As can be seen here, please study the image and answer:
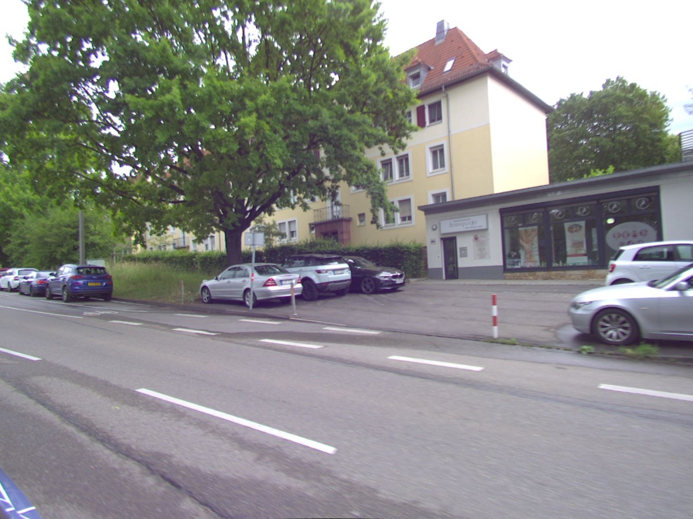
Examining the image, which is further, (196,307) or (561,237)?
(561,237)

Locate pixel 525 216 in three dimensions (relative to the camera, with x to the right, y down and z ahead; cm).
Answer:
(801, -187, 1966)

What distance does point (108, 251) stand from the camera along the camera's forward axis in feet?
115

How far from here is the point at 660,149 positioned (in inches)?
1365

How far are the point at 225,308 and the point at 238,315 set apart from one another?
5.61 feet

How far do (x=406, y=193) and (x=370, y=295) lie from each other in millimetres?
12550

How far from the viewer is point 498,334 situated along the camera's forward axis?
8.97m

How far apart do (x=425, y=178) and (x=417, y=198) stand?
1.31 meters

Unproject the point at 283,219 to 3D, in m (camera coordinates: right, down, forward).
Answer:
(-5.31, -3.22, 35.88)

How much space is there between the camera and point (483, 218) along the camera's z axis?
2080 cm

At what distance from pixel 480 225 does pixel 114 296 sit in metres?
18.1

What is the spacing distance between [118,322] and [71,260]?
25.2 m

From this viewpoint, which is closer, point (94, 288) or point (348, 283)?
point (348, 283)

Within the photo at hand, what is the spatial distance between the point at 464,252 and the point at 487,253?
1.16 meters

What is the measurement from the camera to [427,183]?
2643 cm

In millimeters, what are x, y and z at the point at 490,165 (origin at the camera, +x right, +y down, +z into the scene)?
(7817, -4982, 23744)

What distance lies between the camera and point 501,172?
2441 centimetres

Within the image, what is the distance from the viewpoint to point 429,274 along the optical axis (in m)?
23.0

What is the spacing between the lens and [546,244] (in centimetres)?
1903

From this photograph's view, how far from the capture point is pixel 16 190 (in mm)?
39906

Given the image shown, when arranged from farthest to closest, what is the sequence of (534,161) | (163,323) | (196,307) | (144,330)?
(534,161) → (196,307) → (163,323) → (144,330)

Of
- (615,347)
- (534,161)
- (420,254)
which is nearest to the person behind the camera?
(615,347)

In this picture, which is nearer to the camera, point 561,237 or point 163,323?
point 163,323
